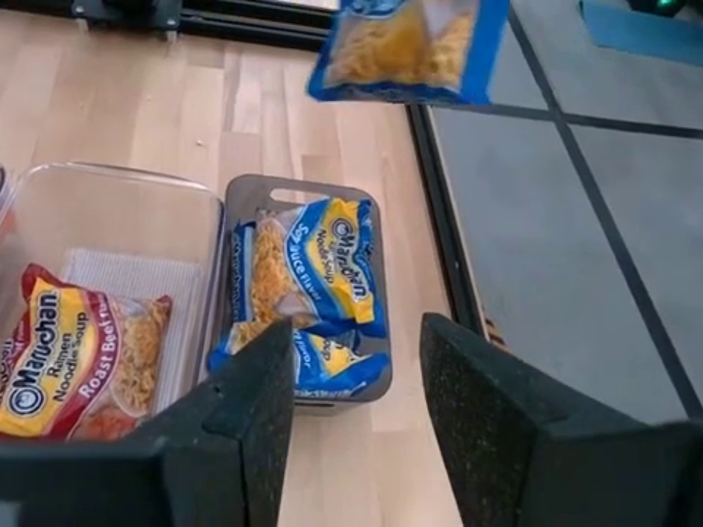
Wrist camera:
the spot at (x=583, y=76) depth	241 centimeters
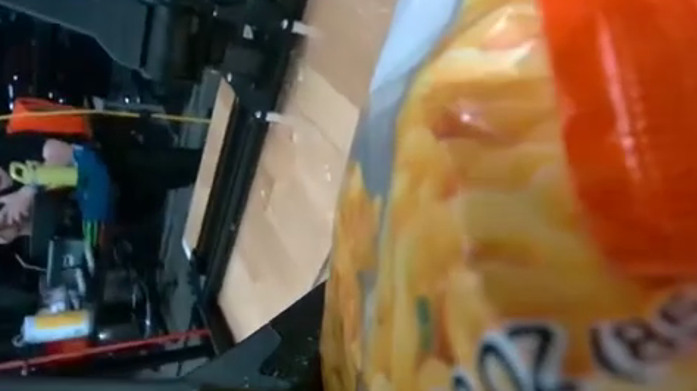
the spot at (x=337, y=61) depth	47 centimeters
